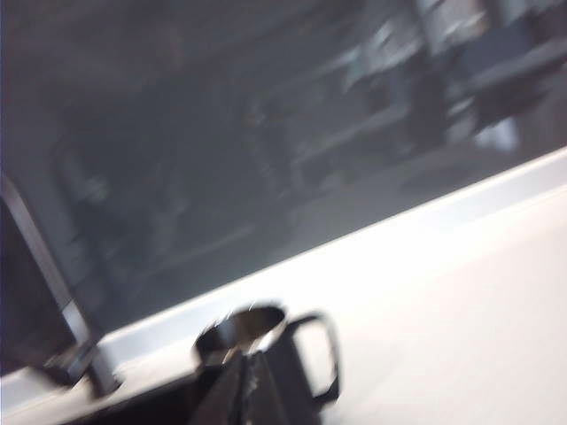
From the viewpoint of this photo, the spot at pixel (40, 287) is sixty-three centimetres away.
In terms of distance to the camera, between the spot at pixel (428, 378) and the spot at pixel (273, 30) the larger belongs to the spot at pixel (273, 30).
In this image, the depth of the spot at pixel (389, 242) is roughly sixty-four centimetres.
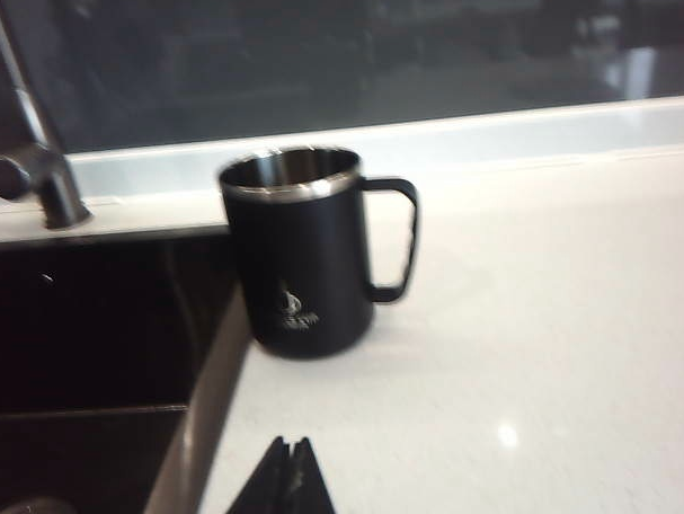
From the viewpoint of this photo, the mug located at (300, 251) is twenty-seven centimetres away.
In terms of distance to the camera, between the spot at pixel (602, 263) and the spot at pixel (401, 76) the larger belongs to the spot at pixel (401, 76).
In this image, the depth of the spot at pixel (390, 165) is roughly fifty-nine centimetres.
